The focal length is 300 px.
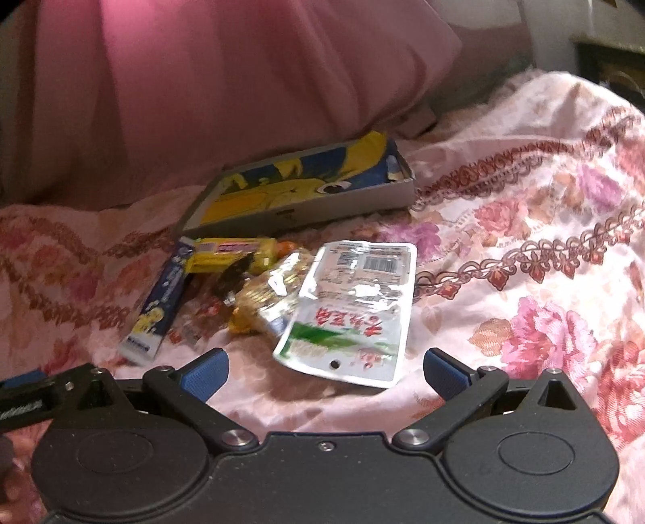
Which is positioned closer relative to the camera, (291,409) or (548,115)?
(291,409)

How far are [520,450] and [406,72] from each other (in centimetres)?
65.4

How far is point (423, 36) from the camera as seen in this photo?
44.2 centimetres

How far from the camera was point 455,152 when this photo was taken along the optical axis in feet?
1.233

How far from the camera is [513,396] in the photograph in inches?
3.03

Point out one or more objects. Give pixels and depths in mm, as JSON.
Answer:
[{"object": "shallow box", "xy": [306, 204], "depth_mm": 364}]

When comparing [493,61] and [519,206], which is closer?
[519,206]

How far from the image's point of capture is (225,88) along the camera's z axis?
0.616 meters

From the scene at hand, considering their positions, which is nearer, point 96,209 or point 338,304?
point 338,304

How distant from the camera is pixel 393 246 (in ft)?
1.004

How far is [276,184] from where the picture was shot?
1.740 feet

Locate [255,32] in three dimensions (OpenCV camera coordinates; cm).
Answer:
(-16.3, -56.9, 51.2)

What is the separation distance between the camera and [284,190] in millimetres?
504

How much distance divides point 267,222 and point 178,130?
0.535 meters

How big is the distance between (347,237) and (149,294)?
0.250 metres

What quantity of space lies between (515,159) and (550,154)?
0.063m

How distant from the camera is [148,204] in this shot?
0.588 meters

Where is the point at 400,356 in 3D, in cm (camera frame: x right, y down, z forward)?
(5.7, 5.9, 21.9)
